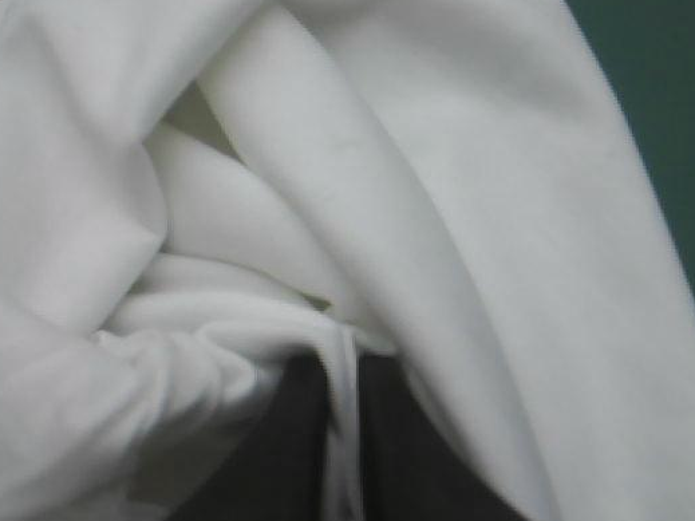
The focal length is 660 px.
> What distance is the point at (359, 142) from the camera at?
119 mm.
> How far would I have to move to get from pixel (573, 82) to pixel (292, 508) in a straight line?
107 mm.
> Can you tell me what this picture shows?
It is a blurry close-up of crumpled, folded white fabric, with a dark shadowed area at the bottom and a dark green area at the right edge.
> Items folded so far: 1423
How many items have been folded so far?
1423 items
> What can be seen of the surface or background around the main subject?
Only a plain dark green area shows at the right edge.
